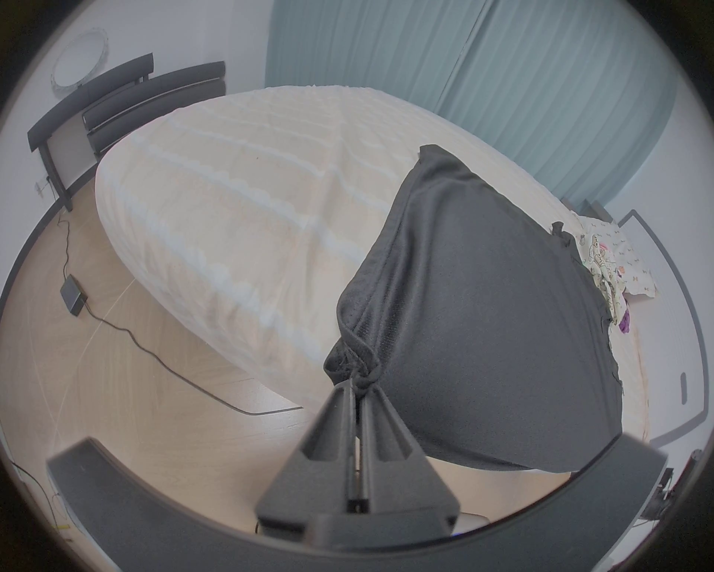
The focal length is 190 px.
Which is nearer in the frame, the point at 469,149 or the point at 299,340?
the point at 299,340

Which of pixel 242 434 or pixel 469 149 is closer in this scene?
pixel 242 434

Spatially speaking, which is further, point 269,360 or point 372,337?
point 269,360

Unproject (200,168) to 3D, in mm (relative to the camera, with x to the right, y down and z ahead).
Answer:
(-173, -131, 157)

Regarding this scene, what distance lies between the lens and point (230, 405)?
382 mm

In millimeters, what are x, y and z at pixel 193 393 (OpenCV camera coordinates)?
(-418, 276, 366)

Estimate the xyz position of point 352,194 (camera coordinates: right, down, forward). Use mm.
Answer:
(-4, -94, 187)

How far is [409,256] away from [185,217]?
0.198m

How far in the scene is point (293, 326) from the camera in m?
0.119

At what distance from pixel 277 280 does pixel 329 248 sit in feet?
0.146

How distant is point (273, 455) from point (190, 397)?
0.256m

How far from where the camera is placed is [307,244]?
0.458ft

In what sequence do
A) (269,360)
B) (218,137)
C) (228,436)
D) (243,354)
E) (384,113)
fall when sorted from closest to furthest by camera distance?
(269,360) → (243,354) → (218,137) → (228,436) → (384,113)

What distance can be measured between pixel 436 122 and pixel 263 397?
1.174 metres

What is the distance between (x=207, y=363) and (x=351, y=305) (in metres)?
0.523

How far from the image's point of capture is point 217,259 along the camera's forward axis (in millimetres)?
124

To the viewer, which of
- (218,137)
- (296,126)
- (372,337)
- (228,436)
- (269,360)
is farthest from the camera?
(228,436)

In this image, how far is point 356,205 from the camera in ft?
0.589

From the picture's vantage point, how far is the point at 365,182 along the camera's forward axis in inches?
8.08

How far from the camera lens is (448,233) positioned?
0.187 m

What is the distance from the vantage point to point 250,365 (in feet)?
0.571

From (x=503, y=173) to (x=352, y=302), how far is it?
0.725 m

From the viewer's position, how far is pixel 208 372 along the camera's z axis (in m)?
0.405
